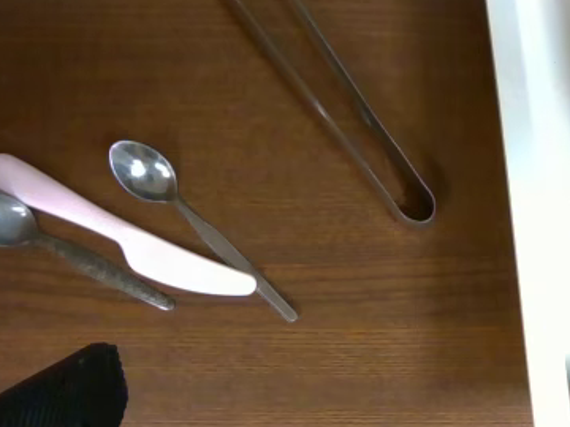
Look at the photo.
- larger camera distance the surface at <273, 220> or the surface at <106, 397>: surface at <273, 220>
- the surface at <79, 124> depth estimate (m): 0.33
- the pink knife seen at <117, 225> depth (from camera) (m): 0.31
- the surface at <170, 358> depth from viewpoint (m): 0.30
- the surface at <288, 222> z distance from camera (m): 0.30
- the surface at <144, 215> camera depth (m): 0.31
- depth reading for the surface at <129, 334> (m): 0.30
